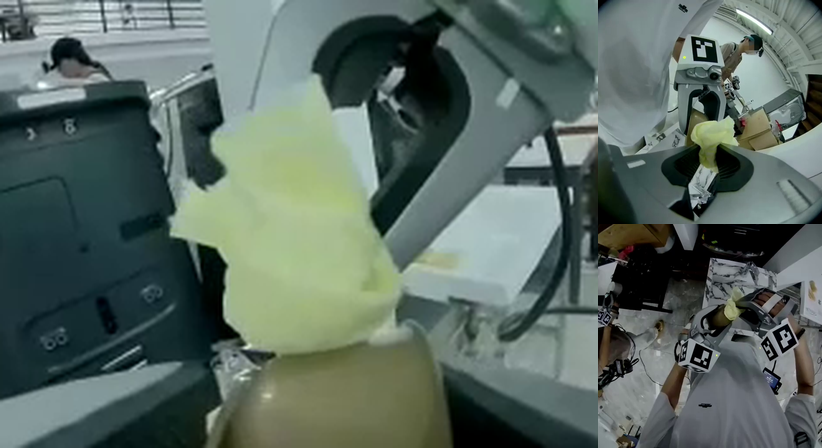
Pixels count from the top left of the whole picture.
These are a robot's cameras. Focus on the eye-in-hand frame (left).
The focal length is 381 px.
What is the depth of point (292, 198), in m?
0.087
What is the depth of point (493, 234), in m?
0.983
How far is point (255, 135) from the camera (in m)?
0.089
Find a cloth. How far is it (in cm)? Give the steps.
Pixel: (294, 236)
Opposite edges: (223, 259), (367, 197)
Size in the image = sqrt((367 - 223)^2 + (259 - 197)^2) = 157 px
Actual size ≈ 3.7 cm
Distance = focal length * actual size / size in the image = 381 * 3.7 / 157 = 9.0 cm
